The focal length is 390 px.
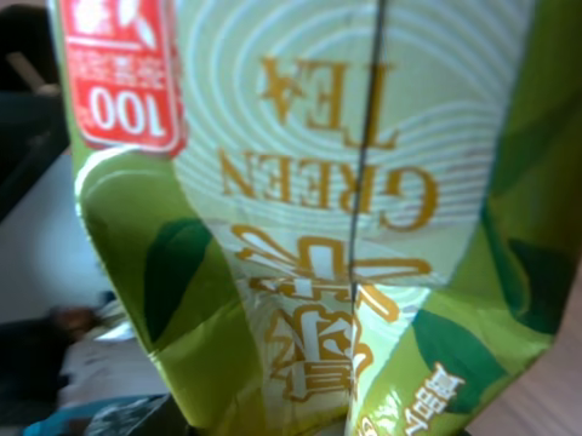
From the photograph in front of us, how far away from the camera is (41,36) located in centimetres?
24.0

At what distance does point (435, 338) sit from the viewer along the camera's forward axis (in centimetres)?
6.0

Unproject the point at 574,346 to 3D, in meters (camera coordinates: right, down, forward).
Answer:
(0.206, 0.094, 0.280)

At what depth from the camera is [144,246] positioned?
61 millimetres

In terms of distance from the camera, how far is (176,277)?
0.07 meters

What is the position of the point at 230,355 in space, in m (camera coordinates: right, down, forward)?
(-0.012, 0.027, 0.079)

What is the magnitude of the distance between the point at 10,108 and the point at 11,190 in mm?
38

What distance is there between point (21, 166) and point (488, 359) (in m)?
0.20

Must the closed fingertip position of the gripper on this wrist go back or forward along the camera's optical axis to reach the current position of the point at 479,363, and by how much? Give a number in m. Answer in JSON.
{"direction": "back", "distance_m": 0.034}

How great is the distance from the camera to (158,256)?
62 millimetres

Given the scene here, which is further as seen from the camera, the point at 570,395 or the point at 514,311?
the point at 570,395

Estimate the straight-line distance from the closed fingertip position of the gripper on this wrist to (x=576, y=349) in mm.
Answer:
282

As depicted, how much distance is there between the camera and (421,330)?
0.06 meters

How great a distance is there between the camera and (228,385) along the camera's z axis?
78 mm

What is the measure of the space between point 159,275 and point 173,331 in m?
0.01

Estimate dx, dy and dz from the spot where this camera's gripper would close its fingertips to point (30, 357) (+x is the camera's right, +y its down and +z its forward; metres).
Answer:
(-0.265, 0.108, 0.305)

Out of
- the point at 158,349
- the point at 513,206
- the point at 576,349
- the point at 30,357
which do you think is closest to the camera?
the point at 513,206

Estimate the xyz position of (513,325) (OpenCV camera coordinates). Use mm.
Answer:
(34, 16, 58)

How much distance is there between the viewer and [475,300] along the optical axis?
0.188 ft

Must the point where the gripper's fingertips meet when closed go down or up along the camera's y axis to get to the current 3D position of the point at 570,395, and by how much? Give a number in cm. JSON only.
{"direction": "down", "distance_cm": 9.4}

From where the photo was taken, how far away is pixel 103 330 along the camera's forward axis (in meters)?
0.45

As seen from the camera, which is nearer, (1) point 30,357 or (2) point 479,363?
(2) point 479,363

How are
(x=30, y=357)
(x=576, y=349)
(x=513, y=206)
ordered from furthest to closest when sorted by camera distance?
(x=30, y=357) → (x=576, y=349) → (x=513, y=206)

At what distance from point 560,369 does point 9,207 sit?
36.8 cm

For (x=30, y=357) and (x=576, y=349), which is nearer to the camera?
(x=576, y=349)

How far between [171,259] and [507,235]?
0.162 ft
